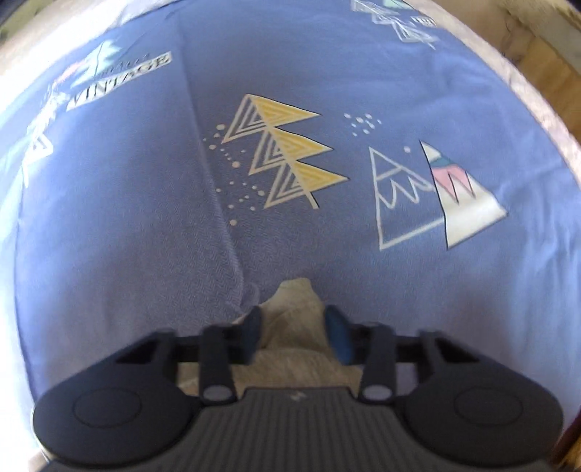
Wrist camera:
(1) Could you estimate how far the spot at [244, 71] is from the camera?
Solution: 25.8 centimeters
(2) how far is the spot at [244, 71] from the spot at [124, 321] in real life
Solution: 28.1 centimeters
(3) How far off is the spot at [149, 276] from the spot at [329, 193]?
Solution: 15.4 centimeters
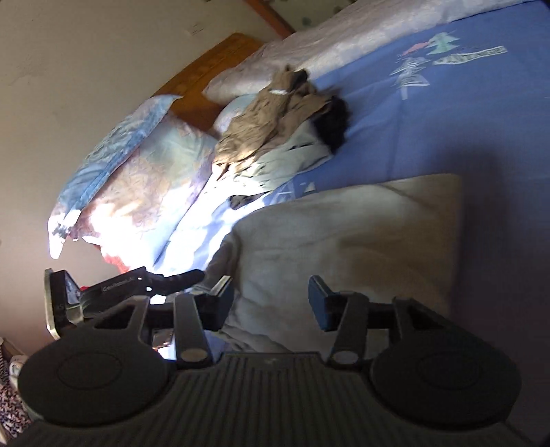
(4) Could you estimate how far the spot at [288, 141] is from the camera?
Solution: 46.1 centimeters
(5) how far is the spot at [422, 315] from the spot at [452, 88] in real life
Solution: 43.9 centimeters
(6) How far off is the spot at [307, 193] from the spot at [288, 141]?
Solution: 10.8 centimeters
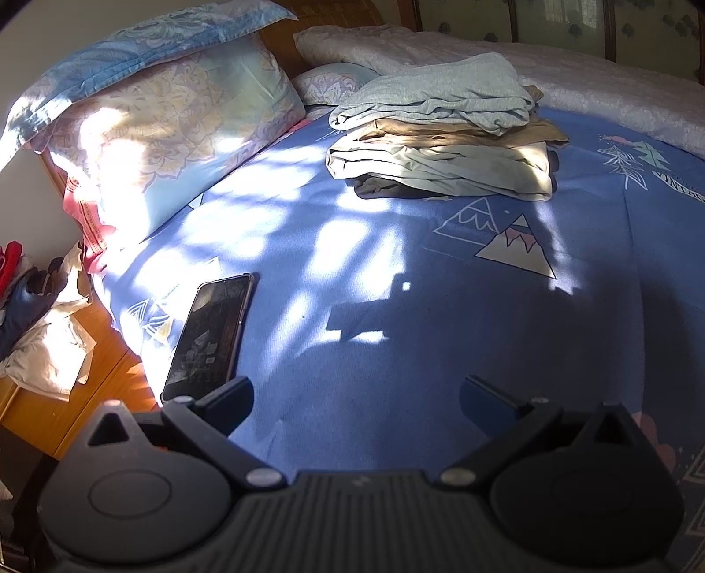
(7) Could you estimate how far the spot at [187, 76] is from the camera?
Solution: 48.9 centimeters
(8) how far is the spot at [270, 149] from the spot at [92, 275] in real life
Solution: 47.6 centimeters
(9) How far off is the spot at [187, 76] from the spot at [606, 153]?
Solution: 84.7 centimeters
